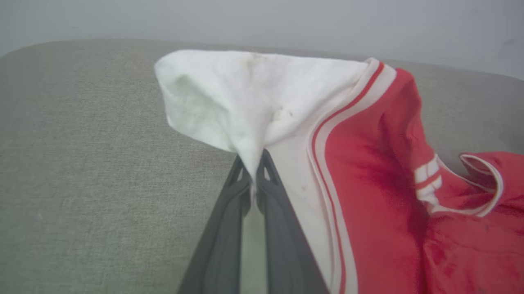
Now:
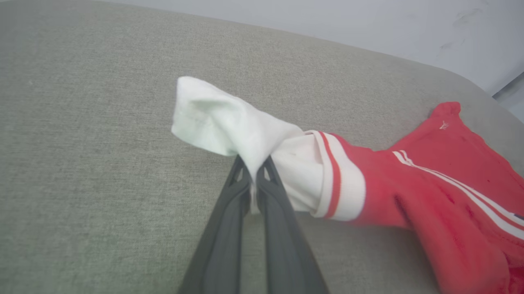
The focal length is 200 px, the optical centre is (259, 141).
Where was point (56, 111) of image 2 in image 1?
[76, 265]
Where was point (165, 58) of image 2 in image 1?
[194, 146]
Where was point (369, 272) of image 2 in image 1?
out of view
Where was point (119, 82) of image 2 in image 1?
[144, 201]
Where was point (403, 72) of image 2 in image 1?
[477, 106]
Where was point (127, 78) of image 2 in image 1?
[152, 193]
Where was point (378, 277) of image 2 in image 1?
out of view
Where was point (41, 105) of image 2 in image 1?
[57, 254]
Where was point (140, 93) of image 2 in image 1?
[171, 219]
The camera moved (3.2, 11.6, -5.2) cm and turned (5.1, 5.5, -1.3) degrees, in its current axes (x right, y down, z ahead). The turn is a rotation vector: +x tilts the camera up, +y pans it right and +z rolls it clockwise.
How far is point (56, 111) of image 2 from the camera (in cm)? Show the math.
Match in image 1: (76, 265)
Lens distortion: too large to triangulate
Depth ≈ 15.8 cm
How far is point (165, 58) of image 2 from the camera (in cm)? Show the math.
Match in image 1: (194, 146)
Lens distortion: small
Without the rotation = (194, 146) rotated by (-5.1, -5.5, 1.3) degrees = (171, 163)
Shift in y = 163 - 58 = 105 px
Pixels from centre = 163 - 141 = 22 px
Depth = (focal length · move down - pixels from centre · move ahead) / shift = (200 · 11.6 - 22 · (-5.2)) / 105 = (2320 - (-114.4)) / 105 = 2434.4 / 105 = 23.2 cm
